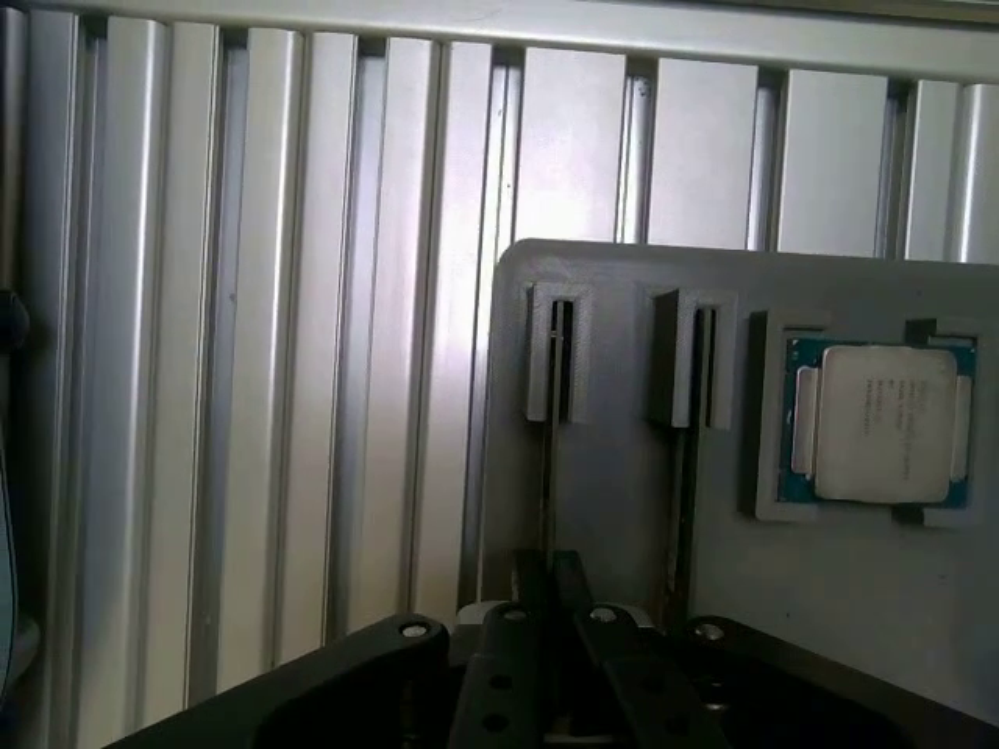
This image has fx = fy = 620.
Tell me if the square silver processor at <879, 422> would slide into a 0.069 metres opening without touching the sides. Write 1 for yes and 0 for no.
1
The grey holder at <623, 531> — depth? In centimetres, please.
approx. 17.6 centimetres
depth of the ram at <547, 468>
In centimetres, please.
approx. 17.2 centimetres
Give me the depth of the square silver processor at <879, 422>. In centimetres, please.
approx. 16.3 centimetres
